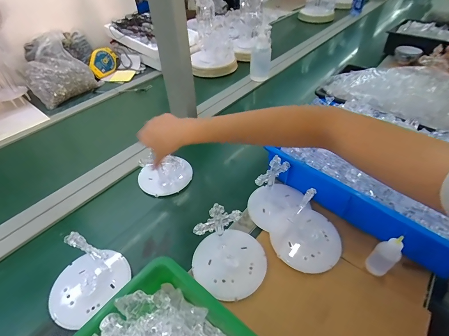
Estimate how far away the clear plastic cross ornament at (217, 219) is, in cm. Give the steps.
Edge pixels: (192, 231), (241, 212)
Real span ~ 8.8 cm
Span in pixels = sqrt((241 - 192)**2 + (231 - 212)**2) = 53 px
Focal length ~ 250 px
Distance from the camera = focal length * real span / span in pixels = 250 * 8.8 / 53 = 41.5 cm
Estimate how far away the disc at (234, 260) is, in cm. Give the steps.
Edge pixels: (191, 265), (267, 265)
Real span ~ 13.7 cm
Span in pixels = 267 - 191 = 76 px
Distance from the camera = focal length * real span / span in pixels = 250 * 13.7 / 76 = 45.1 cm
